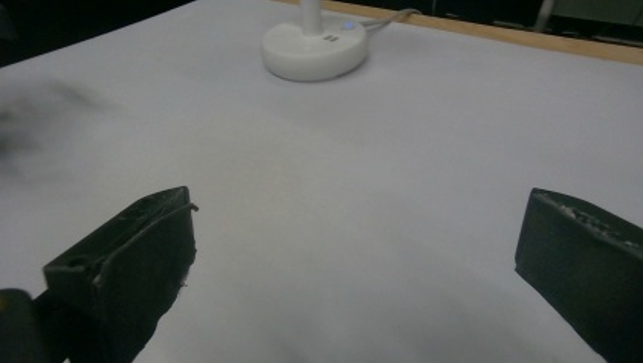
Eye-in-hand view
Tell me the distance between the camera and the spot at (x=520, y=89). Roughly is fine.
Approximately 31 cm
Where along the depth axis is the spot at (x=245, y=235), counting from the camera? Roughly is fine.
Approximately 21 cm
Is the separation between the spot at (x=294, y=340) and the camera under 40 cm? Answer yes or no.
Yes
